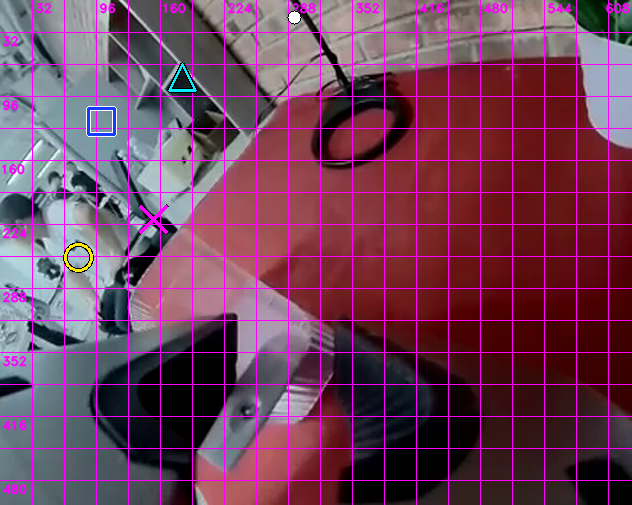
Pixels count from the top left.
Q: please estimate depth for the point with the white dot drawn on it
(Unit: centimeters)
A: Approximately 35.4 cm.
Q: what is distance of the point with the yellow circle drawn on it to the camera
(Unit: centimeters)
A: 94.2 cm or so.
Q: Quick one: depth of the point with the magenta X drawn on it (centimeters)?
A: That's 102.2 cm.
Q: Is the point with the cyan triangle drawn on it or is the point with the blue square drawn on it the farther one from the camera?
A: The point with the blue square drawn on it is further away.
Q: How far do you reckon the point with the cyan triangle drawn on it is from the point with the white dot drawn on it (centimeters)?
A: About 53.3 cm apart.
